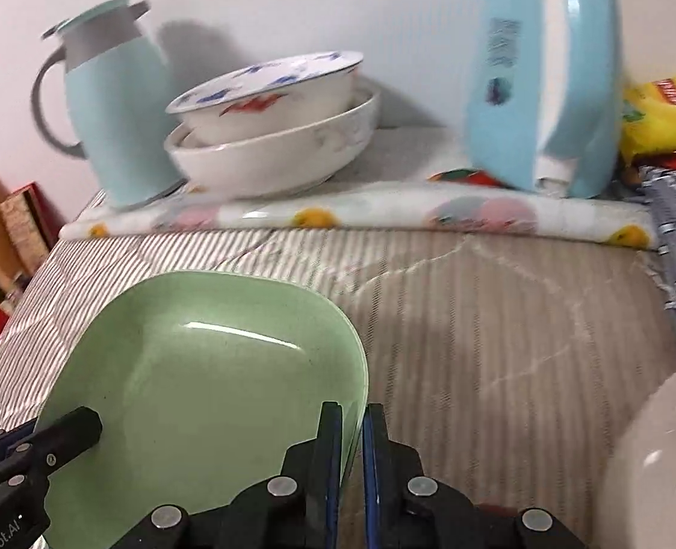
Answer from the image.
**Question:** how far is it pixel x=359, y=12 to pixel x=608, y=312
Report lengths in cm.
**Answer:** Looks like 37.0 cm.

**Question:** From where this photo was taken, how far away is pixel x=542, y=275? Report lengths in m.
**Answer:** Depth: 0.231 m.

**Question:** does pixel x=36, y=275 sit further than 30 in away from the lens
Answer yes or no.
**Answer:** no

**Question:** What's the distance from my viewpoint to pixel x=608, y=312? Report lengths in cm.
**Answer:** The camera is 20.1 cm from pixel x=608, y=312.

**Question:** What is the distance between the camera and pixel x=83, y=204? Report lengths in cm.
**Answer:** The depth is 59.2 cm.

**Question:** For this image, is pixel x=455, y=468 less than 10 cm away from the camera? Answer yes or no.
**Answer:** no

